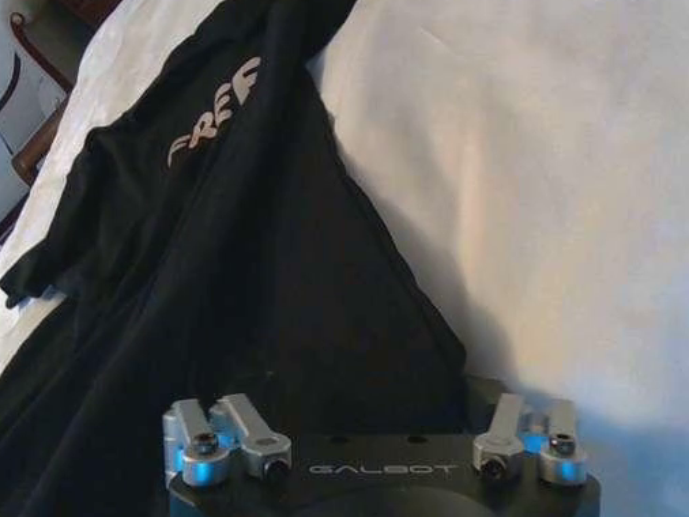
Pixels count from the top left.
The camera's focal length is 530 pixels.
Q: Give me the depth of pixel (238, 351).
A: Depth: 28.8 centimetres.
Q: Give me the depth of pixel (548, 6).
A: Depth: 27.6 centimetres.
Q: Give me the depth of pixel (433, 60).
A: Depth: 31.8 centimetres.
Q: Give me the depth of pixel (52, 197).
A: Depth: 79.8 centimetres.
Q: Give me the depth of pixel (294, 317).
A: Depth: 27.2 centimetres.
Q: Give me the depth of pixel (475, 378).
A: Depth: 20.0 centimetres.
